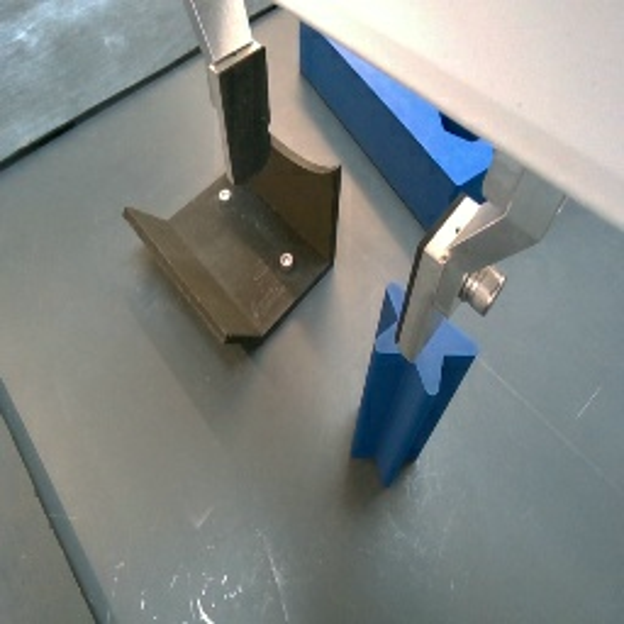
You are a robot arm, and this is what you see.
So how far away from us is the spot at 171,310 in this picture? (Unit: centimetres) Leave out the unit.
28.5
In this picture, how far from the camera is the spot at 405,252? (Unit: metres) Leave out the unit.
0.311
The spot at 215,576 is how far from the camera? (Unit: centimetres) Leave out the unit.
21.1
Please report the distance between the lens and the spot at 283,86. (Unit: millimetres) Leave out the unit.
408
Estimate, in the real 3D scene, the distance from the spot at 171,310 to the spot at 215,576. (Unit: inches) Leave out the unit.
5.6
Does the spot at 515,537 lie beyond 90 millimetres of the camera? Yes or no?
yes
